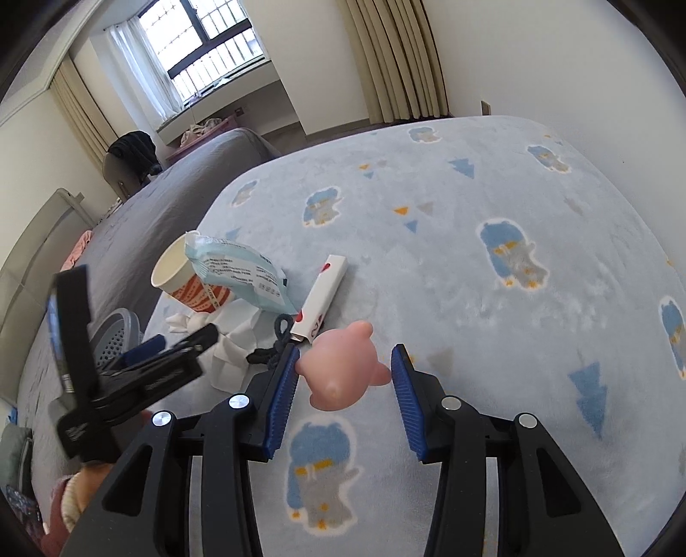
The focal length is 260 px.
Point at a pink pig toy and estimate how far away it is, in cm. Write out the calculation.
Pixel: (341, 364)
Endpoints: (306, 381), (376, 353)
Size in pixels = √((376 - 306)² + (381 - 353)²) = 75 px
Physical size ≈ 3.2 cm
Distance from the camera = focal length · physical size / size in pixels = 260 · 3.2 / 75 = 11.1 cm
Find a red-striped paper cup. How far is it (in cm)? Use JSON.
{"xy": [175, 275], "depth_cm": 20.5}
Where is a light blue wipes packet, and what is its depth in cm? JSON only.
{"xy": [220, 262], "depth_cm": 19.4}
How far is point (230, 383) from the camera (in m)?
0.21
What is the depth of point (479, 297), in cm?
18.8
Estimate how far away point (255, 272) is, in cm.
21.2
